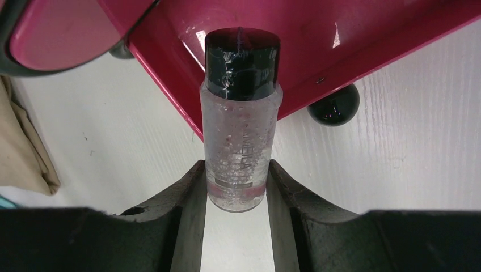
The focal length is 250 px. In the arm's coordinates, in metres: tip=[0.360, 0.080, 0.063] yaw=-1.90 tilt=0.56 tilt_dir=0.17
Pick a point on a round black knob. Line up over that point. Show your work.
Round black knob: at (335, 108)
Where the gripper would land: (236, 164)
Gap right in the image ≈ 0.054 m
Gap up in the image ≈ 0.031 m
Image right, in the arm's axes = (cos(yaw), sin(yaw)) = (cos(-1.90), sin(-1.90)) = (-0.323, -0.946)
Image up, in the arm's axes = (-sin(yaw), cos(yaw)) = (0.946, -0.323)
Move = gap right × image right + gap up × image up = 0.054 × (-0.323, -0.946) + 0.031 × (0.946, -0.323) = (0.012, -0.061) m
Goal = tip + move = (0.360, 0.080) + (0.012, -0.061) = (0.372, 0.019) m
Length of the move = √(0.012² + (-0.061)²) = 0.062 m
Lined up already (within 0.02 m)? 0.062 ≥ 0.02, so no
